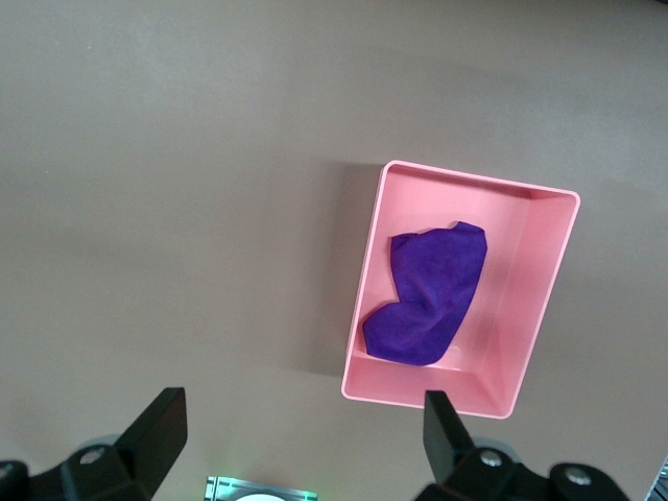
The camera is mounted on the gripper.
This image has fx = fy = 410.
The surface at (136, 279) sits 60.0 cm from the camera.
From the lens, the surface at (539, 140) is about 55.1 cm away.
The scene depth at the surface at (453, 87) is 53.2 cm.
From the lens, the surface at (641, 371) is about 64.5 cm away.
Looking through the camera, the surface at (227, 125) is about 54.3 cm away.
By my estimate, the surface at (542, 485) is 10.0 cm from the camera.
The scene depth at the surface at (395, 356) is 62.3 cm.
